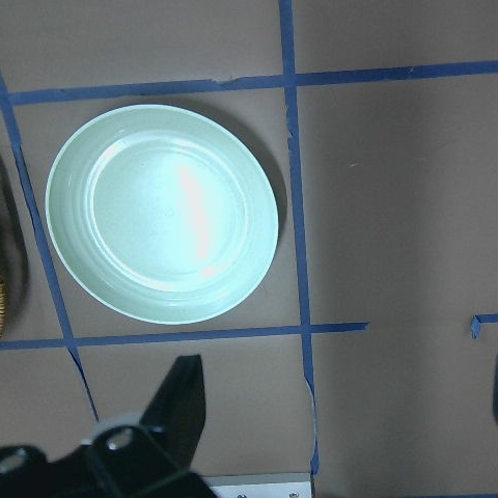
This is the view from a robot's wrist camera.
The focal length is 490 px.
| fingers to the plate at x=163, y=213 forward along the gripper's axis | 27.7 cm |
